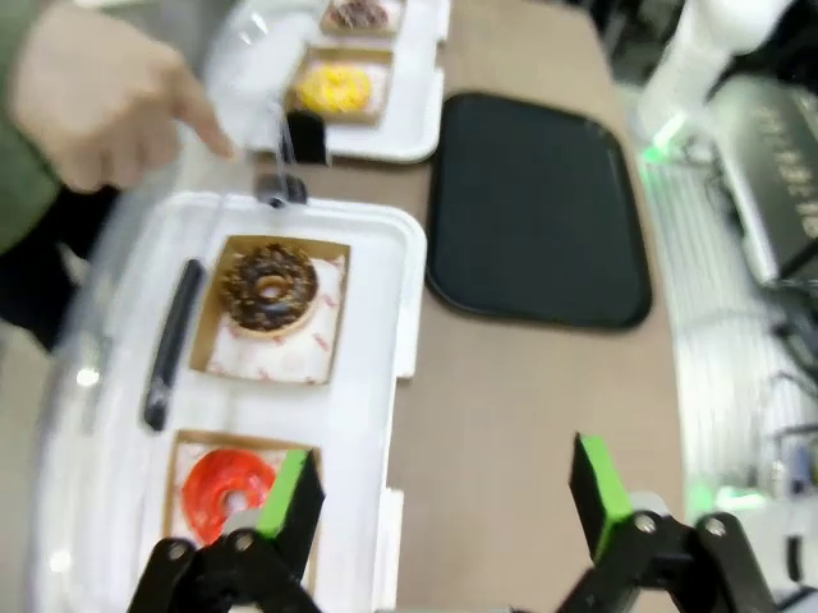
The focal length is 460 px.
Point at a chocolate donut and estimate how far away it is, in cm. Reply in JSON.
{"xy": [276, 267], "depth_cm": 42.1}
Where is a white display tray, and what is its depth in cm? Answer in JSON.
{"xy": [100, 501], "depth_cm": 34.4}
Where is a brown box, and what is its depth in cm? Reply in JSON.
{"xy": [353, 56], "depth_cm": 59.8}
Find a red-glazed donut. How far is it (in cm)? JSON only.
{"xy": [225, 471], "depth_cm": 33.8}
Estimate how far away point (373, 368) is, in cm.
42.3
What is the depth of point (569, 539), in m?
0.380
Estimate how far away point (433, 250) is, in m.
0.477
